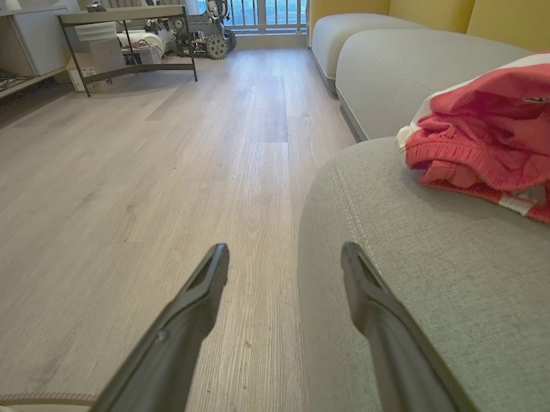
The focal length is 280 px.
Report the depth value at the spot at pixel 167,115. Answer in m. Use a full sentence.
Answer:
The spot at pixel 167,115 sits 1.564 m from the camera.
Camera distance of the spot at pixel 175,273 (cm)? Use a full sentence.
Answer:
The distance from the camera to the spot at pixel 175,273 is 67.3 cm.
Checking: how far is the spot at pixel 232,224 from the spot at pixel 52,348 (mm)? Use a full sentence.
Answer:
distance from the spot at pixel 232,224 to the spot at pixel 52,348 is roughly 458 mm
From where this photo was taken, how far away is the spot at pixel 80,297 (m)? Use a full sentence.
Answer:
In this image, the depth of the spot at pixel 80,297 is roughly 0.630 m.
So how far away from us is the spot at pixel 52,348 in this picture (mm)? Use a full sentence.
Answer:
The spot at pixel 52,348 is at a depth of 538 mm.
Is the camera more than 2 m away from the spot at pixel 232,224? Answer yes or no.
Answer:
No.
